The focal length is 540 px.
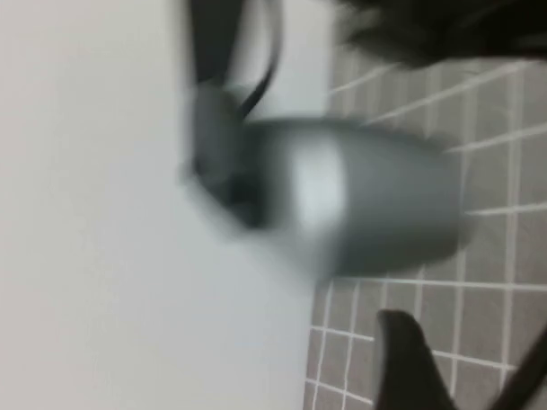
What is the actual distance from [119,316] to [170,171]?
13.2 cm

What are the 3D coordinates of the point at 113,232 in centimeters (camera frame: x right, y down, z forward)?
(-13.4, 2.3, 45.5)

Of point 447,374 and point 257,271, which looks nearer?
point 447,374

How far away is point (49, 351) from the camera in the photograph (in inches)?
16.34

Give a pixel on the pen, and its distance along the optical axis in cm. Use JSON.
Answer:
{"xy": [526, 387], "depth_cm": 32.5}

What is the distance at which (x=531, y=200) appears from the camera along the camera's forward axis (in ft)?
1.156

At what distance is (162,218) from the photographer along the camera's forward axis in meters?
0.477

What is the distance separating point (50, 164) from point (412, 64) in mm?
359

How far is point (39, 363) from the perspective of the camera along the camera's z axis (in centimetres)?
41.1

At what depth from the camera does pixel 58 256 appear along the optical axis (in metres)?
0.434

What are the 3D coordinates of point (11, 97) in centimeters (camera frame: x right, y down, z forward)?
(-21.2, -8.7, 44.5)

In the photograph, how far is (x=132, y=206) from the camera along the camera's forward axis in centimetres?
46.6

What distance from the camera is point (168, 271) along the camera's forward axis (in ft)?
1.547

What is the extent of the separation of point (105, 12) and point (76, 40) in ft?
0.130

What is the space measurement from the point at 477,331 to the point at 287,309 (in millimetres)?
210

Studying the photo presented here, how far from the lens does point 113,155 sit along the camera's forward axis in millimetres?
469
